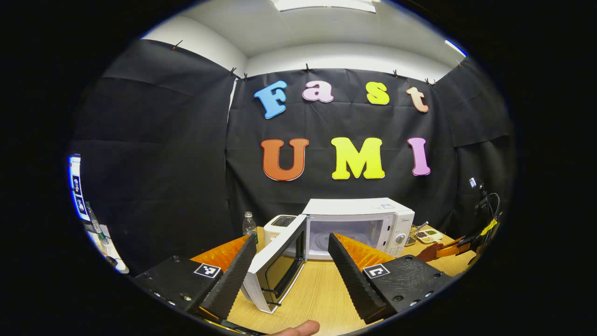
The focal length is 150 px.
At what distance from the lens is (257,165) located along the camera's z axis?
909 mm

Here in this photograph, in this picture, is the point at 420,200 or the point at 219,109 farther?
the point at 219,109

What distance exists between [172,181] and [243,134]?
22.45 inches

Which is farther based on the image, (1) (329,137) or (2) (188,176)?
(1) (329,137)

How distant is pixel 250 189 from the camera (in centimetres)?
88.9

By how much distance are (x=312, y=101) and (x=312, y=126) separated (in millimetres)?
222

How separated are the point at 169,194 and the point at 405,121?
150.2cm

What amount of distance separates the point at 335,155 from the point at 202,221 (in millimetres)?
923

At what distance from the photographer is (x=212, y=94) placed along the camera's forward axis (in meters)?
0.787

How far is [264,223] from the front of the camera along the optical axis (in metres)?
0.881

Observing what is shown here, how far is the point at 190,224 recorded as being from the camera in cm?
64.7

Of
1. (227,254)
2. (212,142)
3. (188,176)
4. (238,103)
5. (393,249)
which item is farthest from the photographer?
(238,103)

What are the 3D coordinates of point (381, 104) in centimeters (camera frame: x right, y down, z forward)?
(59.1, -51.8, 81.4)

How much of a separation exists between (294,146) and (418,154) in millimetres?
816

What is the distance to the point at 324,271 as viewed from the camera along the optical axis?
0.387 metres

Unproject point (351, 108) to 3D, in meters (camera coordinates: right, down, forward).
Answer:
(0.370, -0.463, 0.867)

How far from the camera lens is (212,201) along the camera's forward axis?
802 millimetres

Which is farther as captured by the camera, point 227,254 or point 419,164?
point 419,164

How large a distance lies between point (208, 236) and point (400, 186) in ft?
4.033

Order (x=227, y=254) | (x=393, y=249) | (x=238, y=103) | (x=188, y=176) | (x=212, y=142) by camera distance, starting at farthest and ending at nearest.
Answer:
(x=238, y=103) > (x=212, y=142) > (x=188, y=176) > (x=393, y=249) > (x=227, y=254)

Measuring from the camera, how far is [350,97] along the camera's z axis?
2.850 ft

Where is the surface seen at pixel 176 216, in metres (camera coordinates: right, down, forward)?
(-0.649, 0.283, 0.578)

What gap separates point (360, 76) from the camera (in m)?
0.844
